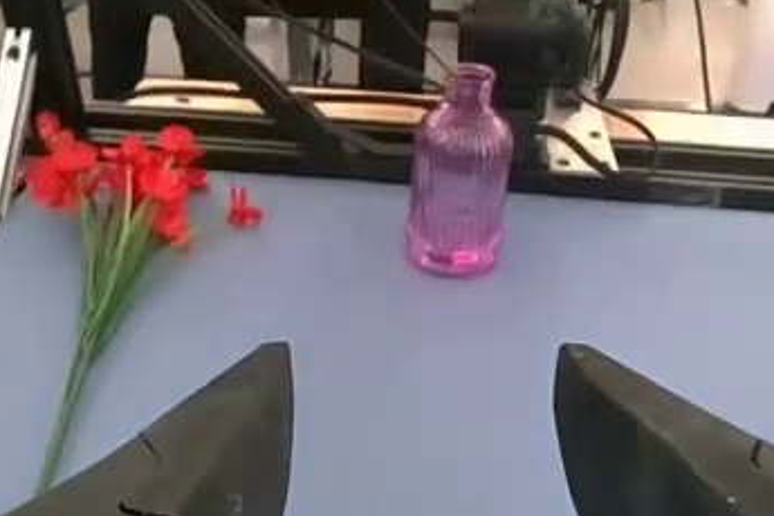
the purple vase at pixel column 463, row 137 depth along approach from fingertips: 328 millimetres.
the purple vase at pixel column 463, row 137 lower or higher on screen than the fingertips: Higher.
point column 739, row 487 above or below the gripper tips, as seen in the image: Below.
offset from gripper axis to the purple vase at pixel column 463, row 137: Right by 49 millimetres, then down by 29 millimetres.
